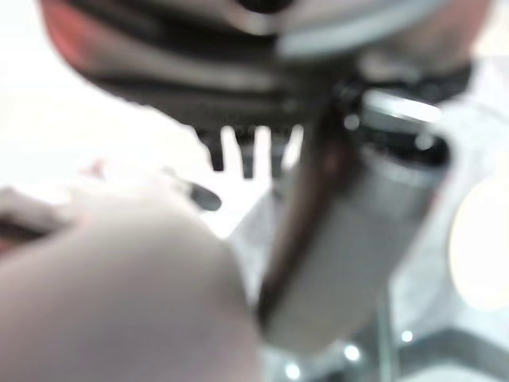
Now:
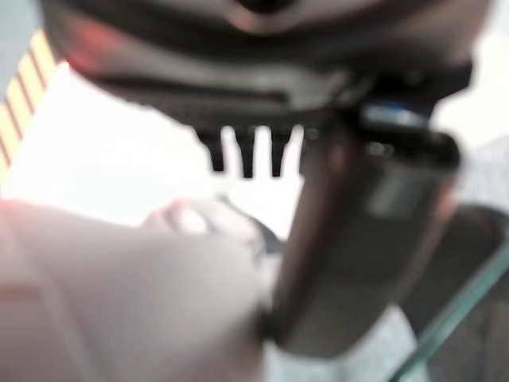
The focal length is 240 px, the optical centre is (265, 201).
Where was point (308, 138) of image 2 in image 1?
on the gripper
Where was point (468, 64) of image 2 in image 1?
on the gripper
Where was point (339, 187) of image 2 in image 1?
on the gripper
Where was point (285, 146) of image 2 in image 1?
on the gripper
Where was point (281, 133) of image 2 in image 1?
on the gripper
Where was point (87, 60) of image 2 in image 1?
on the gripper
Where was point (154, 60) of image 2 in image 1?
on the gripper
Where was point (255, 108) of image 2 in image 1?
on the gripper
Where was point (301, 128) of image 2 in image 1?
on the gripper
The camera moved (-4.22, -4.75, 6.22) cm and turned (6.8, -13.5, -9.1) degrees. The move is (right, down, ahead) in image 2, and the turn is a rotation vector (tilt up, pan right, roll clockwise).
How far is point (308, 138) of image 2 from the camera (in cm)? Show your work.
In image 1: it moves with the camera, so can't triangulate
Depth ≈ 7.1 cm
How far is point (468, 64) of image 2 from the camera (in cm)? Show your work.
In image 1: it moves with the camera, so can't triangulate
Depth ≈ 4.6 cm
